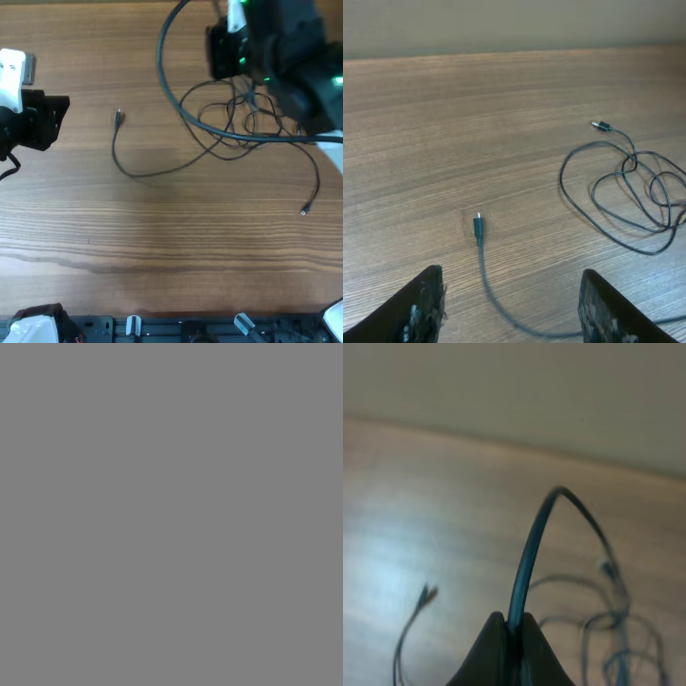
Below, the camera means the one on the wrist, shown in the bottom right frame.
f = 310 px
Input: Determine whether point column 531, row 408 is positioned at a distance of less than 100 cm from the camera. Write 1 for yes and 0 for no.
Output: 1
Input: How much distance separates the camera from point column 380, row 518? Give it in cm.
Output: 56.0 cm.
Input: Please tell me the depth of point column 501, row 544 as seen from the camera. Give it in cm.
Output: Estimated at 51.6 cm.
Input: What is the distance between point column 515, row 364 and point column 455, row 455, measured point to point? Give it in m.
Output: The distance is about 0.225 m.
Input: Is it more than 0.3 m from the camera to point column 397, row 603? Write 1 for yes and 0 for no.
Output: 1
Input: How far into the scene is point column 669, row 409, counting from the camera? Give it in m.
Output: Roughly 0.437 m.
